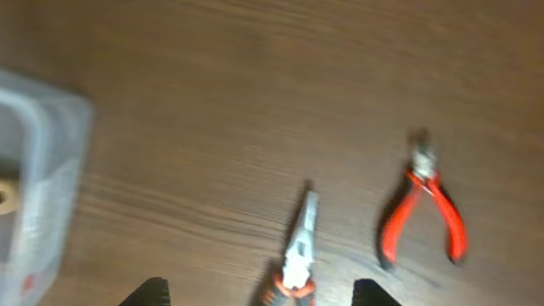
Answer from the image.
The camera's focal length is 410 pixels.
Question: Range to the surface at [122, 209]?
Answer: around 33.0 centimeters

Question: For the surface at [270, 42] and the surface at [518, 272], which is farther from the camera?
Answer: the surface at [518, 272]

Question: What distance is the surface at [373, 37] from the camera at?
Answer: around 30.7 centimeters

Question: Can you tell how far the surface at [314, 114] is from the camera?
Answer: around 31.8 centimeters

Question: At what distance from the camera does the surface at [513, 118] appear?
Answer: around 32.4 centimeters

Question: How far does the surface at [81, 15] lie from the point of view of this shot?
Answer: around 29.6 centimeters

